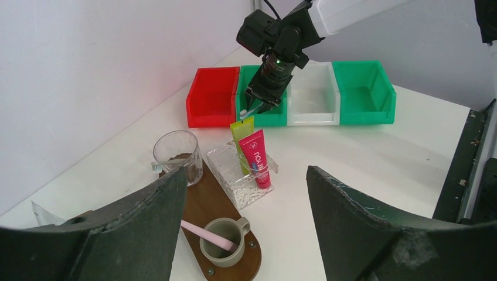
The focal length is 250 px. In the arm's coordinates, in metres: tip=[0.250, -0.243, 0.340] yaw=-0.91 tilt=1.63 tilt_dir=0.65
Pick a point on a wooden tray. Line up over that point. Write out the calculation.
Wooden tray: at (209, 206)
Spot straight below the gripper: below the picture
Error right in the picture ≈ -0.105 m
Error up in the picture ≈ 0.148 m
Picture right, in the arm's axes = (cos(yaw), sin(yaw)) = (cos(-0.91), sin(-0.91)) = (0.614, -0.790)
Picture up, in the arm's axes = (-sin(yaw), cos(yaw)) = (0.790, 0.614)
Move = error right * picture right + error up * picture up = -0.105 * (0.614, -0.790) + 0.148 * (0.790, 0.614) = (0.052, 0.174) m
New position = tip + move = (0.250, -0.243) + (0.052, 0.174) = (0.302, -0.069) m
Length of the move = sqrt(0.052^2 + 0.174^2) = 0.182 m
Lined up before the move (within 0.02 m)? 0.182 >= 0.02, so no
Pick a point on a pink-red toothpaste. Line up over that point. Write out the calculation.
Pink-red toothpaste: at (252, 146)
Spot straight below the gripper: below the picture
Error right in the picture ≈ -0.012 m
Error up in the picture ≈ 0.198 m
Picture right, in the arm's axes = (cos(yaw), sin(yaw)) = (cos(-0.91), sin(-0.91)) = (0.614, -0.790)
Picture up, in the arm's axes = (-sin(yaw), cos(yaw)) = (0.790, 0.614)
Move = error right * picture right + error up * picture up = -0.012 * (0.614, -0.790) + 0.198 * (0.790, 0.614) = (0.149, 0.131) m
New position = tip + move = (0.250, -0.243) + (0.149, 0.131) = (0.399, -0.112) m
Length of the move = sqrt(0.149^2 + 0.131^2) = 0.198 m
Lined up before the move (within 0.02 m)? 0.198 >= 0.02, so no
